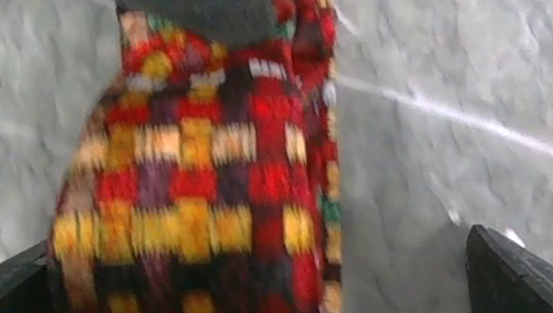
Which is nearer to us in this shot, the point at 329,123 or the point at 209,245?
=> the point at 209,245
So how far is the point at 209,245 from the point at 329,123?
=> 6.1 centimeters
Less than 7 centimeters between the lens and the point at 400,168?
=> no
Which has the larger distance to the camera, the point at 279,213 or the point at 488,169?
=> the point at 488,169
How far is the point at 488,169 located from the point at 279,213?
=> 7.1 centimeters
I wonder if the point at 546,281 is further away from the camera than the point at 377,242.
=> no
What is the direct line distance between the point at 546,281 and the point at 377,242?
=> 5.3 centimeters
